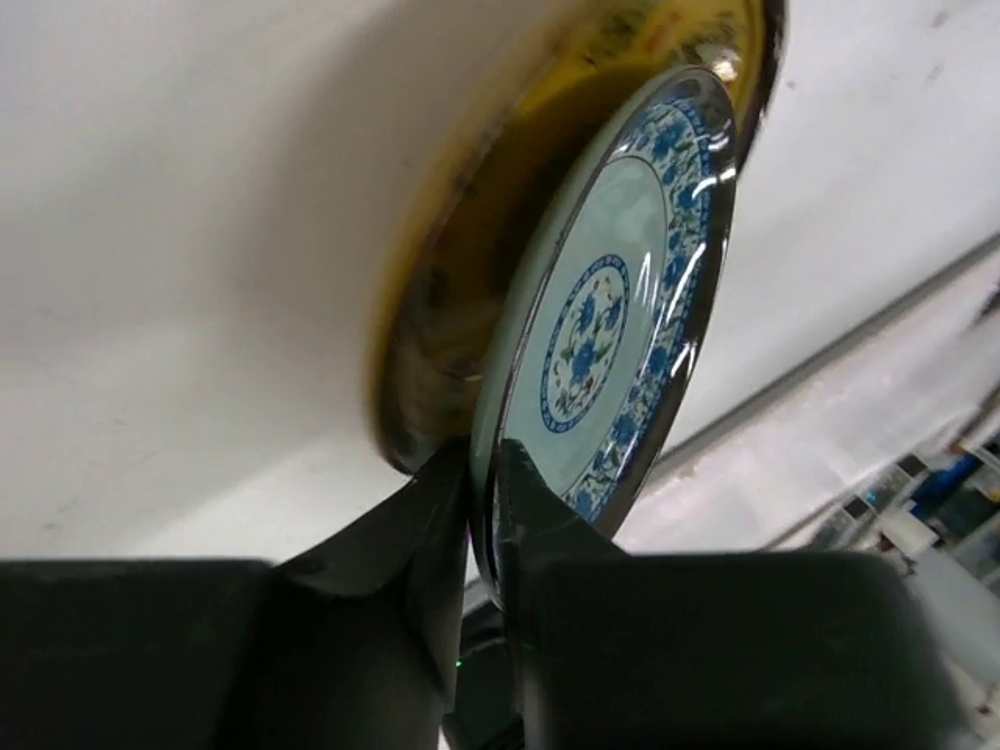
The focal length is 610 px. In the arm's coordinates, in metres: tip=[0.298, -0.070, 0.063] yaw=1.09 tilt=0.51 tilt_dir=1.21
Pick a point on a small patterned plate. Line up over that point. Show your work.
Small patterned plate: at (602, 327)
Going straight down, the gripper lands at: (462, 423)
Error right in the picture ≈ 0.050 m
Error up in the picture ≈ 0.001 m
Picture right, in the arm's axes = (cos(yaw), sin(yaw)) = (cos(1.09), sin(1.09)) = (0.462, 0.887)
Picture up, in the arm's axes = (-sin(yaw), cos(yaw)) = (-0.887, 0.462)
Move = error right × picture right + error up × picture up = 0.050 × (0.462, 0.887) + 0.001 × (-0.887, 0.462) = (0.022, 0.045) m
Goal = tip + move = (0.298, -0.070) + (0.022, 0.045) = (0.320, -0.025) m
Distance to move = √(0.022² + 0.045²) = 0.050 m
Lined up already (within 0.02 m)? 0.050 ≥ 0.02, so no
